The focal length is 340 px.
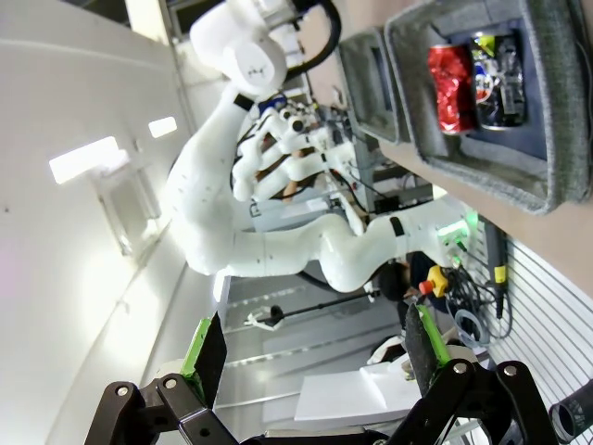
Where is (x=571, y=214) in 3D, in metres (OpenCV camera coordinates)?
(0.294, -0.017, 0.273)

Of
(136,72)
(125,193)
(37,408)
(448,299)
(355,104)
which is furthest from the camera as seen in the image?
(136,72)

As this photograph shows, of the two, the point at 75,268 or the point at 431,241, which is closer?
the point at 431,241

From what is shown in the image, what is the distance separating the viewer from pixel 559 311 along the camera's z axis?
0.475 m

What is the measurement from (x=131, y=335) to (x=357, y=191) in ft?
6.119

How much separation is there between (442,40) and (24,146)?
2.110 metres

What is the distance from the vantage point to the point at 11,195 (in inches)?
53.39

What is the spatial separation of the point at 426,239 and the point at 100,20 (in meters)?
3.532

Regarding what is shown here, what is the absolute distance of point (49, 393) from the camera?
127.1 cm

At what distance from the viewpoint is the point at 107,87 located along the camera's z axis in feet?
8.463

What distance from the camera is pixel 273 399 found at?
348.2 cm

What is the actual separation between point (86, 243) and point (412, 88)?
2187 mm

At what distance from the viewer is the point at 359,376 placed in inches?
42.85

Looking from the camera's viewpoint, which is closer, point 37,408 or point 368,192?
point 37,408

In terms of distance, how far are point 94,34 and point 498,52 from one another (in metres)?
3.419

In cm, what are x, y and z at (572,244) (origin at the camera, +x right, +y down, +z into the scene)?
(30.3, 1.5, 28.0)

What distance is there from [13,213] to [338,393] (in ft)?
5.824

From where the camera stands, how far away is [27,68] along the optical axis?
1515 millimetres

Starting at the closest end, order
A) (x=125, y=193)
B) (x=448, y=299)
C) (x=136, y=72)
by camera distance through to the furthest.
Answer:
(x=448, y=299)
(x=125, y=193)
(x=136, y=72)

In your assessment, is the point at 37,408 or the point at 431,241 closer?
the point at 431,241

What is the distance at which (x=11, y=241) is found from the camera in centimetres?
130.6

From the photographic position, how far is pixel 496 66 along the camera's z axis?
0.921ft

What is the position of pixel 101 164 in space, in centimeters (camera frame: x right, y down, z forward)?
(-150.3, -51.5, 232.8)
